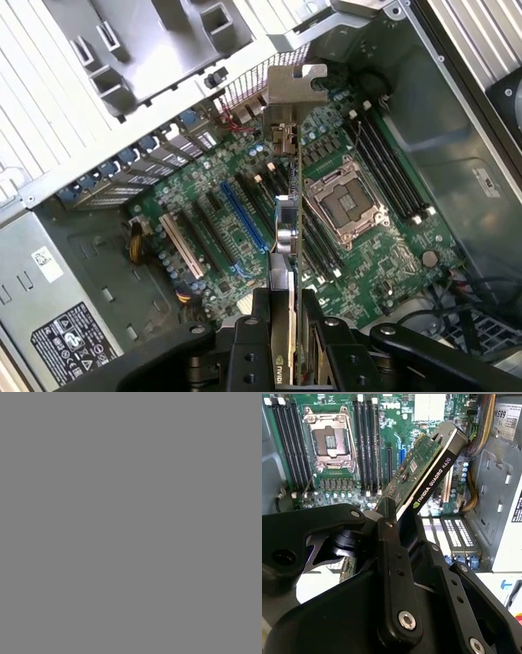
How far away from the viewer does the gpu seen at x=289, y=214 sit (cm)? Digits only.
Answer: 16.4
How long would a straight line from the spot at x=159, y=246 to the spot at x=166, y=14 be (cm)? Digits only.
Answer: 27.6
The spot at x=414, y=236 is how far from the camera (cm)? Digits only.
Answer: 39.4
Can you tell how far the spot at x=166, y=14 is from the camera (cm)? Digits only.
Answer: 37.8
Quick one: the spot at x=44, y=159 nearer the lens than the spot at x=312, y=15? Write 1 for yes and 0 for no.
Answer: 0
Please report the distance between the lens and the spot at x=159, y=246. Answer in cm. Digits only.
Answer: 38.9
